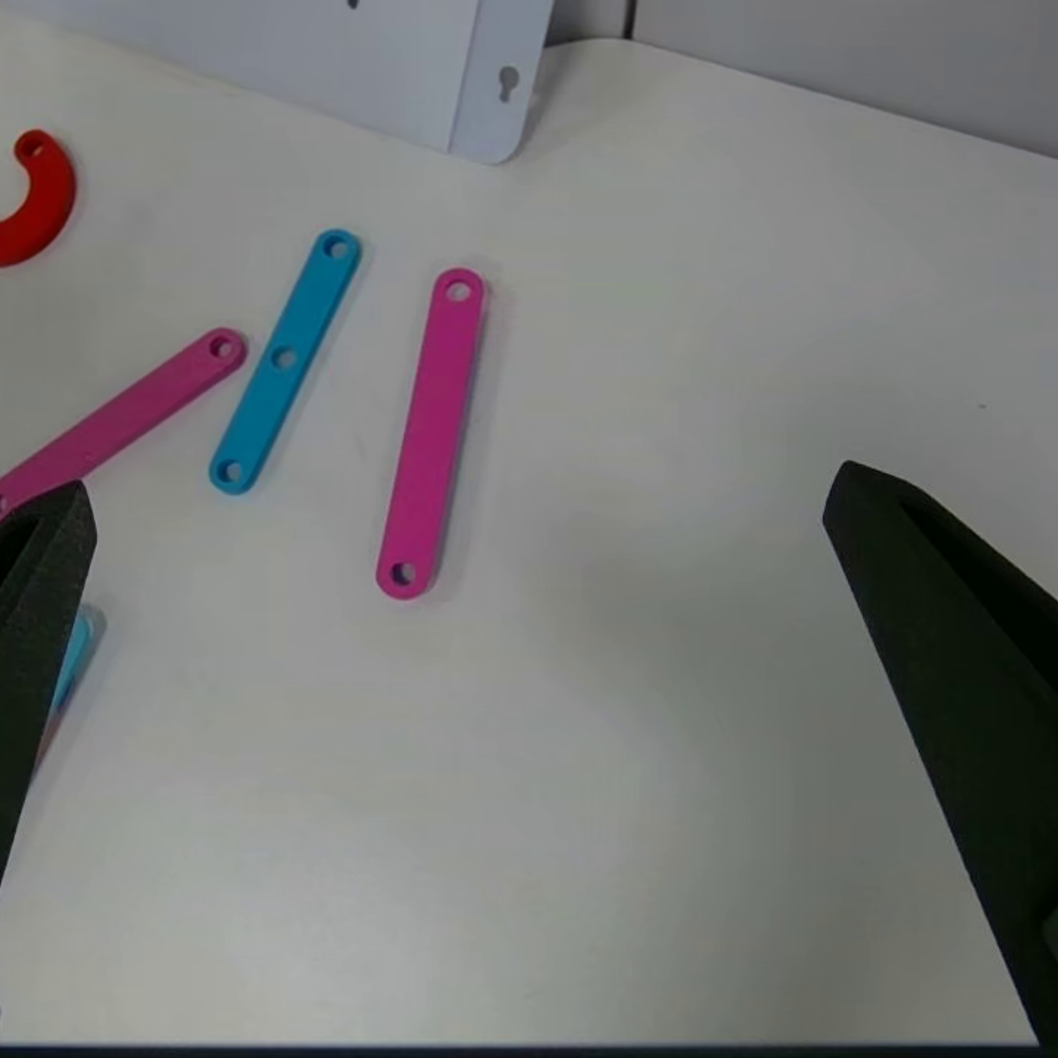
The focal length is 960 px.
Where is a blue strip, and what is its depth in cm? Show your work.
Position in the image: (331, 262)
Edge pixels: (224, 491), (346, 232)
Size in pixels = √((346 − 224)² + (491 − 232)²) = 286 px
Real size ≈ 11.9 cm
Distance = focal length × real size ÷ size in pixels = 960 × 11.9 ÷ 286 = 39.9 cm
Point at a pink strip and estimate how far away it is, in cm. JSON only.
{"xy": [96, 438], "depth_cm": 39.3}
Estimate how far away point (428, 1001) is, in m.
0.330
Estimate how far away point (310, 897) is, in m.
0.344
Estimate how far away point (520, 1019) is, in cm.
32.4
